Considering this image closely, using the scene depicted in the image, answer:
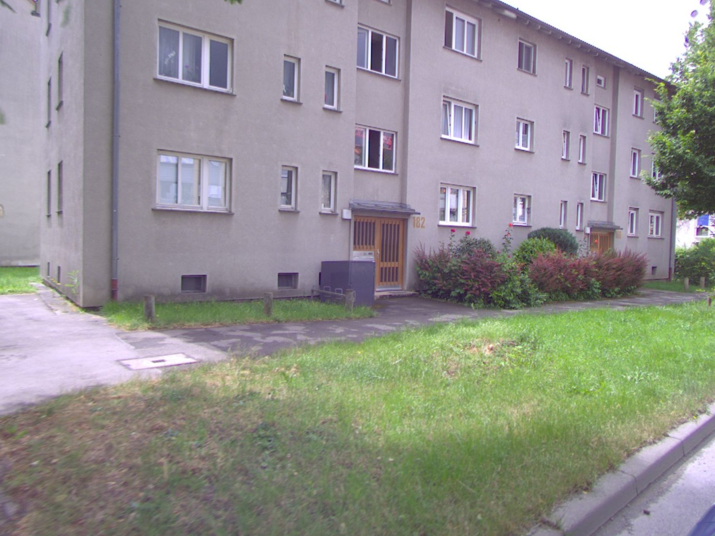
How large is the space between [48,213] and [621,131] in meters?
22.0

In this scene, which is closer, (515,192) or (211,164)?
(211,164)

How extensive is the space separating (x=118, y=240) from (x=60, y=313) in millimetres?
1720

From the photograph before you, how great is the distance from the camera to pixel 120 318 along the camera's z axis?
312 inches

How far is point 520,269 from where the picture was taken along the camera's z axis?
1569 centimetres

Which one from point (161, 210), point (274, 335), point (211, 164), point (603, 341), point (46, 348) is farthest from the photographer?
point (211, 164)

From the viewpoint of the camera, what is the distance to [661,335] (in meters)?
7.71

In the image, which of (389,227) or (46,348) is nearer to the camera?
(46,348)

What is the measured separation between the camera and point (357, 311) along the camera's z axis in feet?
33.9

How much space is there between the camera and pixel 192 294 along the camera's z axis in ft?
35.2

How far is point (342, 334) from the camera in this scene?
26.0 feet

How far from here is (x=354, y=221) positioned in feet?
43.8

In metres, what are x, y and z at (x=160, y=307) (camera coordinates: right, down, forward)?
(-3.66, 0.70, 9.10)

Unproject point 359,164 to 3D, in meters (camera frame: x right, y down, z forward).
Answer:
(0.05, -2.77, 13.79)

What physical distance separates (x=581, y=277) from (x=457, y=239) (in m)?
3.73

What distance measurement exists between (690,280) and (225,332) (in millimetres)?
19784

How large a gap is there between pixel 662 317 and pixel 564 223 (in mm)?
11233

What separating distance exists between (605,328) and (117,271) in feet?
28.8

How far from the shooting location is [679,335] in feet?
25.6

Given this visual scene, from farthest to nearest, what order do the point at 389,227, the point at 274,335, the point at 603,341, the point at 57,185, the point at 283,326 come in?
the point at 389,227 > the point at 57,185 > the point at 283,326 > the point at 274,335 > the point at 603,341

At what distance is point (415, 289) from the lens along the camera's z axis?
14777mm

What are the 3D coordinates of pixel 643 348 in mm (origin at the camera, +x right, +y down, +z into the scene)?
(3797, 1025, 6894)
